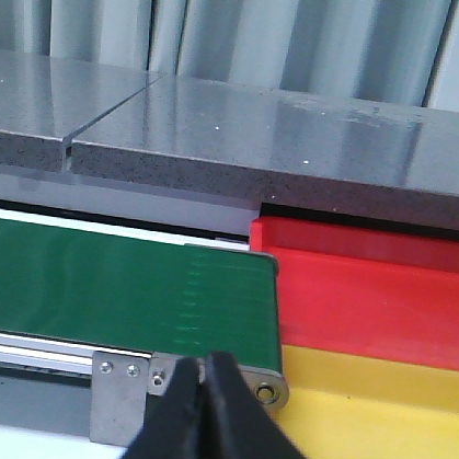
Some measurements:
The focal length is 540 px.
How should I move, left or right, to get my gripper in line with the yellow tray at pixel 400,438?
right
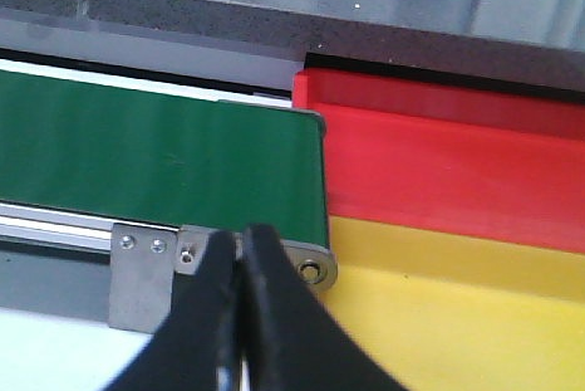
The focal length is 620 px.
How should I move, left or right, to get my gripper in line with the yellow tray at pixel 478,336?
right
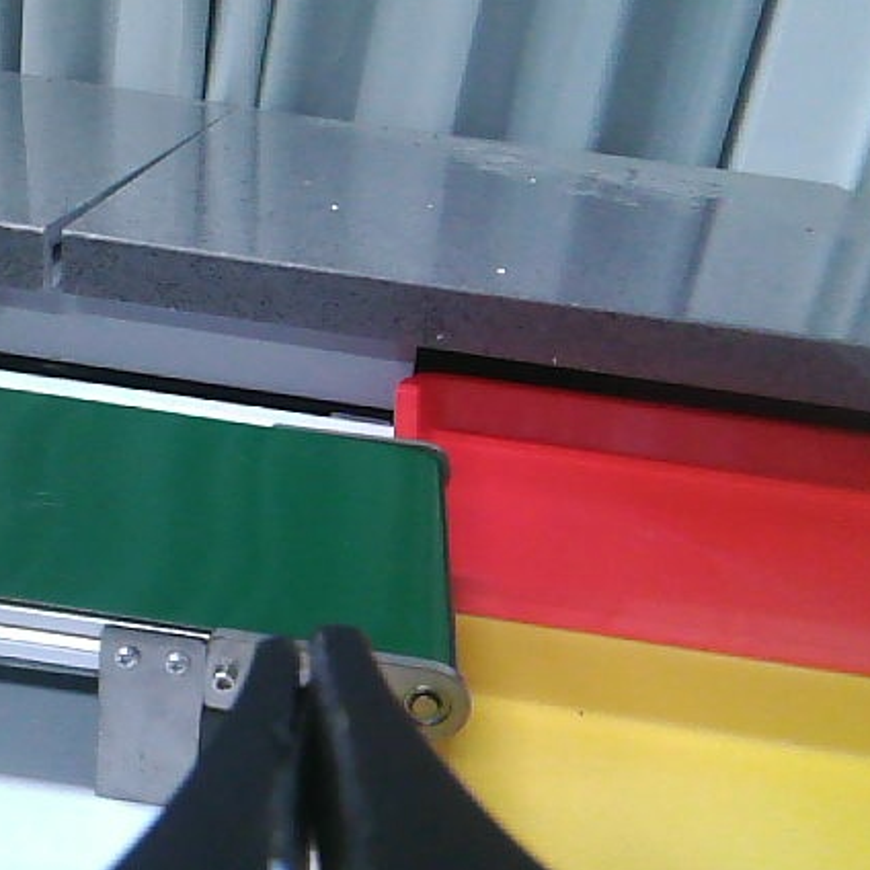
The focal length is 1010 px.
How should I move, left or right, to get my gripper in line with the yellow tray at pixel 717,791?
right
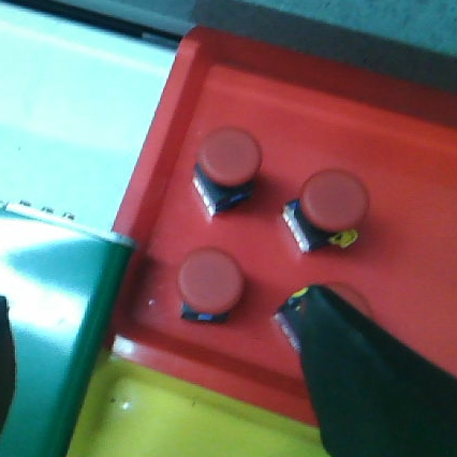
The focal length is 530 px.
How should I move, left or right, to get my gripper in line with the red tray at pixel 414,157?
right
